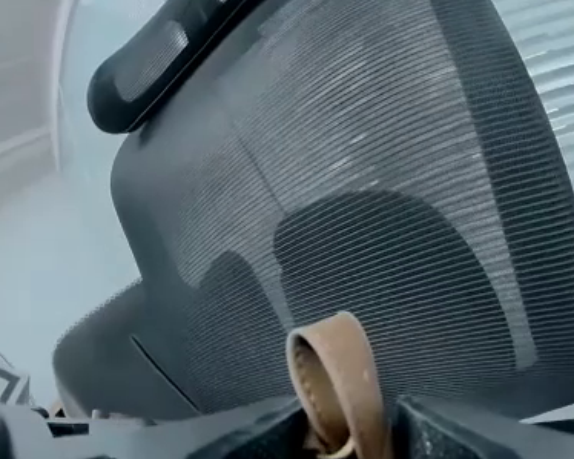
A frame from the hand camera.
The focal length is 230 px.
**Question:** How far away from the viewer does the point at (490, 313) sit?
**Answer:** The point at (490, 313) sits about 101 mm away.

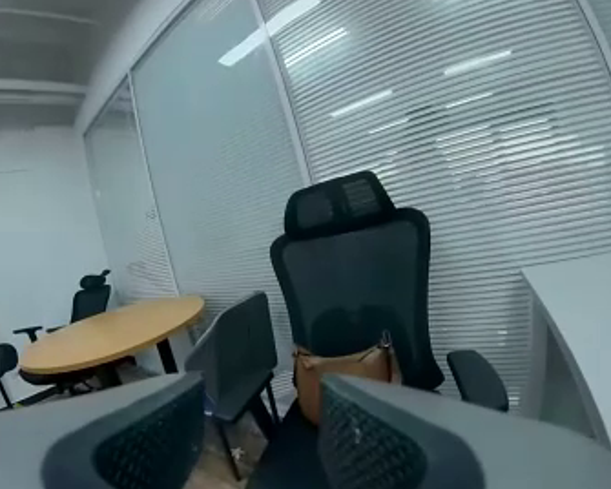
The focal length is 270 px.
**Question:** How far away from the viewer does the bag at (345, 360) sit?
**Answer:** The bag at (345, 360) sits about 785 mm away.

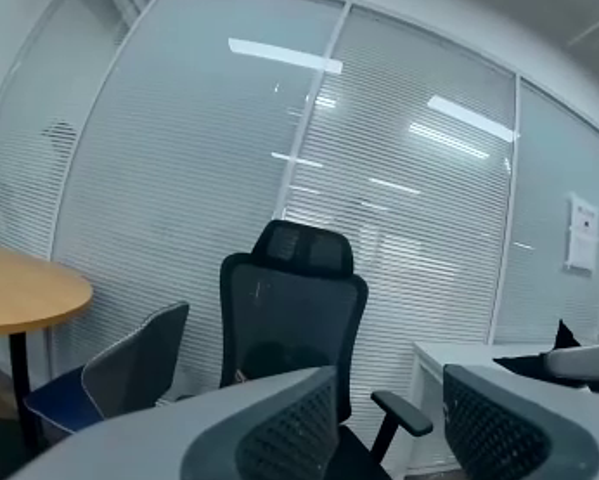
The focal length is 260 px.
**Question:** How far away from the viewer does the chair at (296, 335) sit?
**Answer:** The chair at (296, 335) sits about 913 mm away.

